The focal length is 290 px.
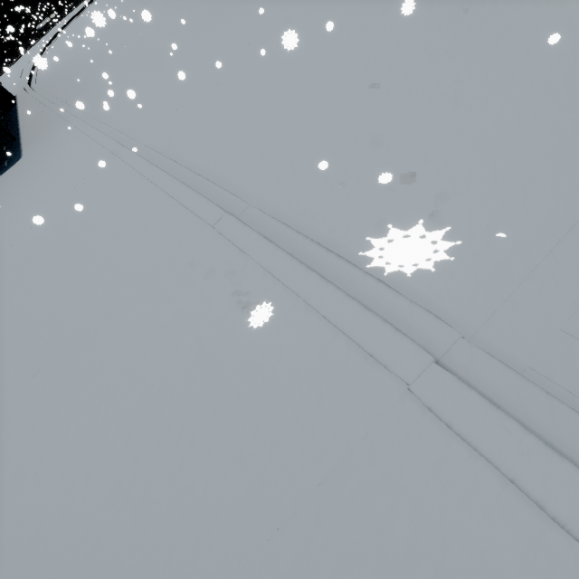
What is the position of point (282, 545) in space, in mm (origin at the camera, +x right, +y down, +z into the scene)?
(-54, 2050, 2314)

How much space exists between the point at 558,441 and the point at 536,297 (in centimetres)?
124

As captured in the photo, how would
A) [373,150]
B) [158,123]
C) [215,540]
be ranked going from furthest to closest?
[158,123], [373,150], [215,540]

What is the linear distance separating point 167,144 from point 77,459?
7.08 metres

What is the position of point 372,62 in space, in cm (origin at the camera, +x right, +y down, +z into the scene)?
(163, -447, 571)

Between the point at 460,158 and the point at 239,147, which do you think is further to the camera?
the point at 239,147

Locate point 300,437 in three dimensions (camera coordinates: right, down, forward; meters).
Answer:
(0.10, 1.35, 2.64)

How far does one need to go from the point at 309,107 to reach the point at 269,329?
484cm

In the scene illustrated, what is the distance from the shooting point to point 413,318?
9.73 feet

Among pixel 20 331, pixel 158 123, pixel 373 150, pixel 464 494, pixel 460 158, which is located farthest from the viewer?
pixel 158 123

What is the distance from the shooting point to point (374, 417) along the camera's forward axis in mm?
2502

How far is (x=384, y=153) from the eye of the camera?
4.39 metres

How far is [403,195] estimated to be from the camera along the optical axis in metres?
3.86

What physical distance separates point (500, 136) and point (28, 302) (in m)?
8.41

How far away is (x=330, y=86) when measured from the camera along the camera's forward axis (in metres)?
5.88

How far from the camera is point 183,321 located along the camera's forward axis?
3889mm

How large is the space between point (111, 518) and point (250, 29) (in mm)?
12601

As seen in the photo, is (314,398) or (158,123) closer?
(314,398)

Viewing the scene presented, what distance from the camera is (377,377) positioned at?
8.67 feet

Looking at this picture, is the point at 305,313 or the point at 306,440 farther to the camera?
the point at 305,313

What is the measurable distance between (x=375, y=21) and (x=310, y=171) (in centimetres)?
467

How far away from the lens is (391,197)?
391 cm

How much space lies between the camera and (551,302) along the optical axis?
8.71ft
